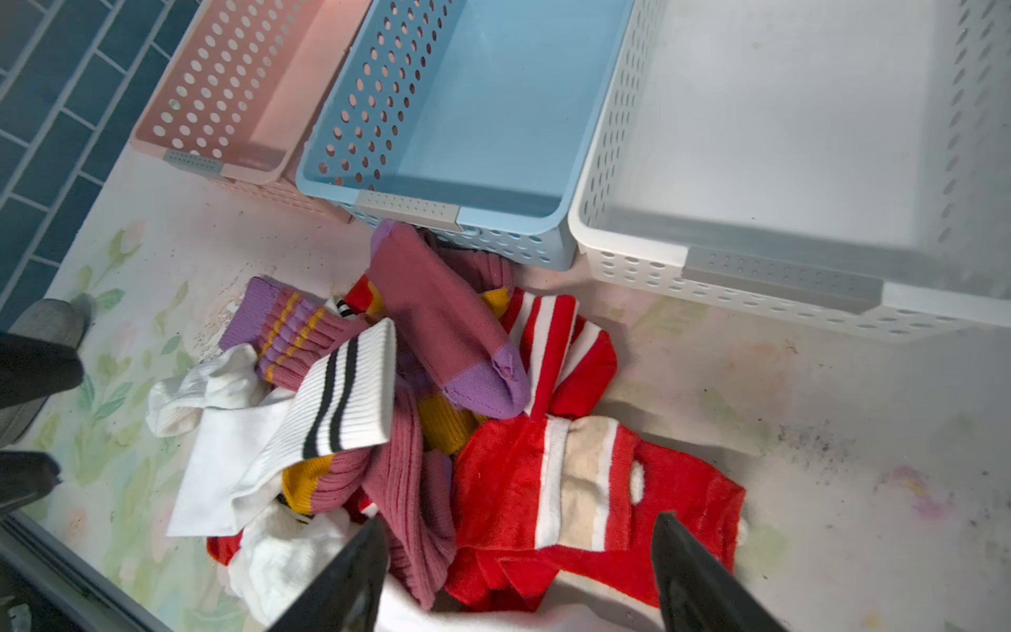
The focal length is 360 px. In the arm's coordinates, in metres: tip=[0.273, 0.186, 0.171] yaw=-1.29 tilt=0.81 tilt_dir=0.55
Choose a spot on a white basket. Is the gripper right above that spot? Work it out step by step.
White basket: at (795, 180)
Going straight down, the gripper lands at: (570, 484)
Error right in the picture ≈ 0.166 m
Error up in the picture ≈ 0.190 m
Picture right, in the arm's axes = (cos(yaw), sin(yaw)) = (cos(-1.29), sin(-1.29)) = (0.277, -0.961)
Picture up, in the arm's axes = (-sin(yaw), cos(yaw)) = (0.961, 0.277)
Move = error right × picture right + error up × picture up = 0.166 × (0.277, -0.961) + 0.190 × (0.961, 0.277) = (0.229, -0.107) m
Target = tip + move = (0.273, 0.186) + (0.229, -0.107) = (0.502, 0.079) m
Length of the move = √(0.229² + (-0.107)²) = 0.253 m
Lined up (within 0.02 m)? 0.253 ≥ 0.02, so no
